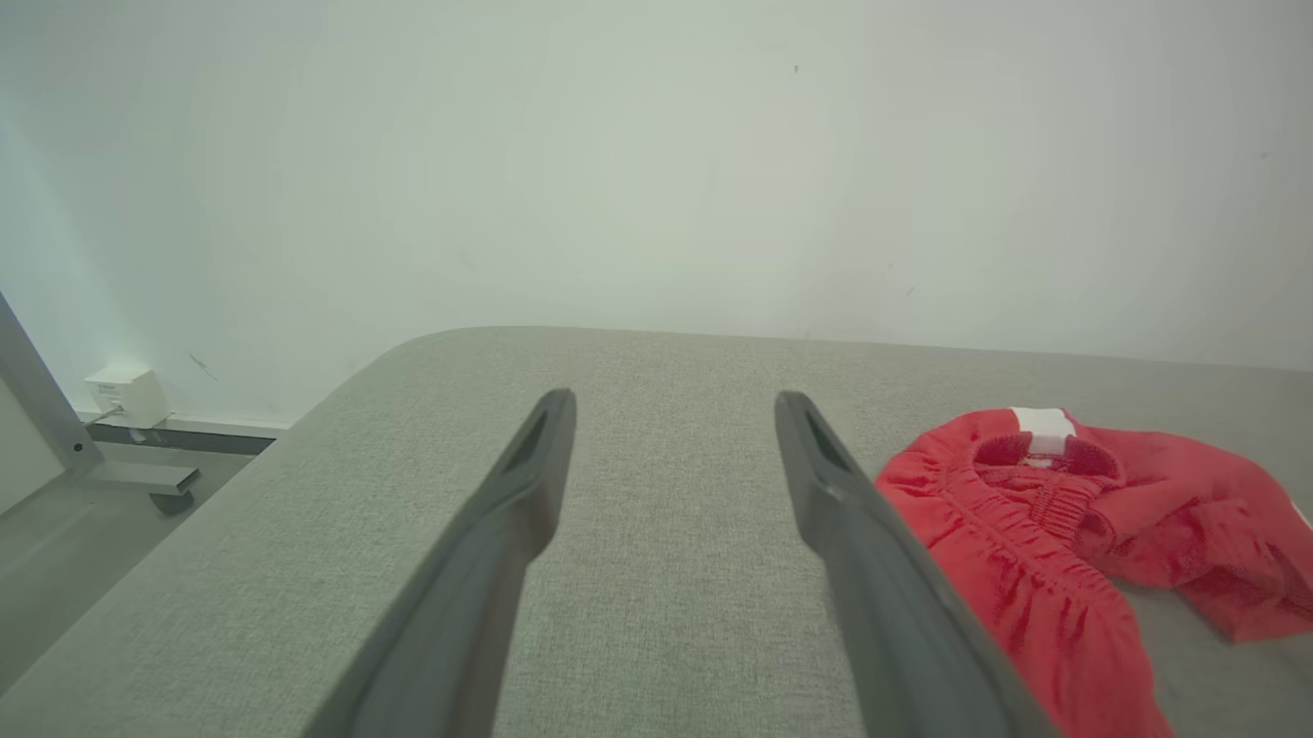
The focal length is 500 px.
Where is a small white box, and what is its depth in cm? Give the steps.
Location: (124, 396)
Endpoints: (112, 364), (147, 428)
Size in pixels = √((147 - 112)² + (428 - 364)²) = 73 px
True size ≈ 12.1 cm
Distance from the camera = focal length × true size / size in pixels = 500 × 12.1 / 73 = 82.9 cm
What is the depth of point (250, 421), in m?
0.805
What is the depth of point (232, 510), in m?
0.291
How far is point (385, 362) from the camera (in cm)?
46.0
